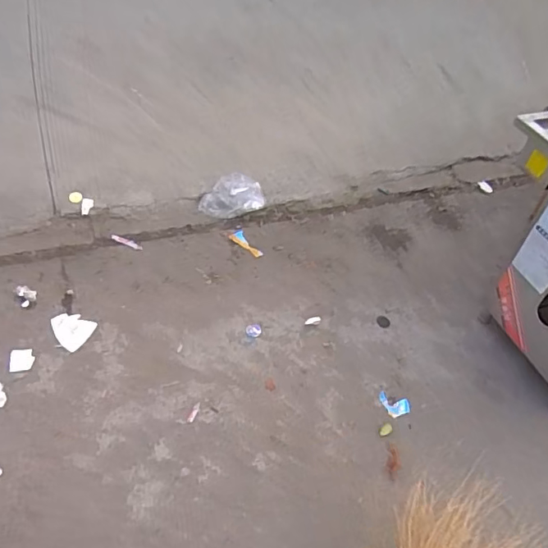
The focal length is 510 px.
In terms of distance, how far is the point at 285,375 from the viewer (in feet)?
4.90

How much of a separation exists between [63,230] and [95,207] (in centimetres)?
14.2

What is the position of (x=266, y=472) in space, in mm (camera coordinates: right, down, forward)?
(-20, 499, 1281)

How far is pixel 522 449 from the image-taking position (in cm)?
134.2

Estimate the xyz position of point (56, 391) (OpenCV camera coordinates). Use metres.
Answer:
(-0.595, 0.321, 1.388)

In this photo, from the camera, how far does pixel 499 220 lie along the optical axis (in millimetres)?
2048

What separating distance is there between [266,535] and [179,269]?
0.95 m

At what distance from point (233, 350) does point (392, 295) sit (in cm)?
58.9

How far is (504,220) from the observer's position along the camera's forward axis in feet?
6.73

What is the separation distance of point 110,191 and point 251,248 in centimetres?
62.3

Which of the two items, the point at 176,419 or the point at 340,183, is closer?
the point at 176,419

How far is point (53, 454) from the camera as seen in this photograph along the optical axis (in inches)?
49.90

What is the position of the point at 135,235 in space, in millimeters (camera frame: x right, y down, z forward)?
(-512, -144, 1884)

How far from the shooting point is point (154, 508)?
3.934 ft

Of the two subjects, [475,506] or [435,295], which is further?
[435,295]

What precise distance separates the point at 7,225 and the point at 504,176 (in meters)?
2.05

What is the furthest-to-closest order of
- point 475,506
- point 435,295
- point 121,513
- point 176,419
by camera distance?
point 435,295, point 176,419, point 121,513, point 475,506

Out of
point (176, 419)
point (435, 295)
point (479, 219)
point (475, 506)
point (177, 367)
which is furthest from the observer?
point (479, 219)

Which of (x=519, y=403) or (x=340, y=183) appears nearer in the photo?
(x=519, y=403)

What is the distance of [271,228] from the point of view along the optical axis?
6.424 ft

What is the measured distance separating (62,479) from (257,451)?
0.48 m

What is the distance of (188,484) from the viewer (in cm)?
124.3

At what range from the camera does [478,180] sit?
2257 mm
